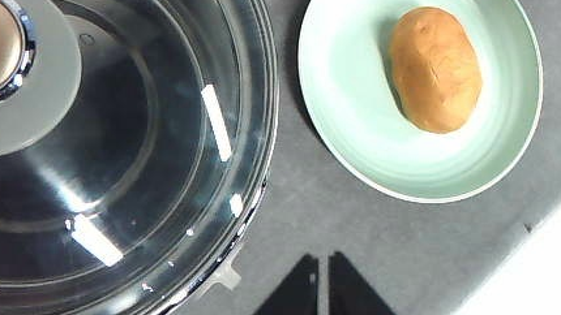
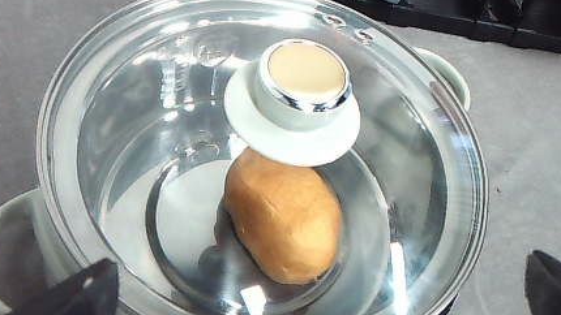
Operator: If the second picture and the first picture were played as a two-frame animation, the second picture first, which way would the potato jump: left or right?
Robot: right
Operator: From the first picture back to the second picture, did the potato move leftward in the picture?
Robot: yes
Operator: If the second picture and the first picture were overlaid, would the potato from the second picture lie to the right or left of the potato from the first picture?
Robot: left
